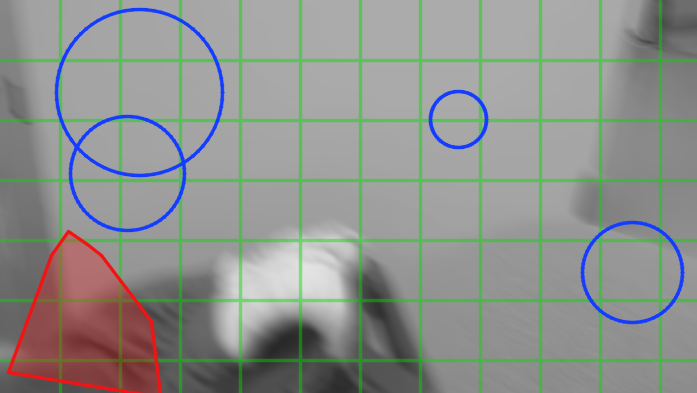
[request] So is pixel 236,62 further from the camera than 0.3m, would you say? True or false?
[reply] true
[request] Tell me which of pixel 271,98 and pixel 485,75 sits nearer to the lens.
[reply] pixel 271,98
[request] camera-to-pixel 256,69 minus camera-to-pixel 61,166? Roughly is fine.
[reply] 0.10m
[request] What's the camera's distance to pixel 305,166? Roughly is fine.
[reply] 0.77m
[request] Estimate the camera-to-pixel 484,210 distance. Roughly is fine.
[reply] 1.02m
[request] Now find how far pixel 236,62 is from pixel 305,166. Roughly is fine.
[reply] 0.16m
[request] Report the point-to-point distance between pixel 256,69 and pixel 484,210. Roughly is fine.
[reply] 0.49m
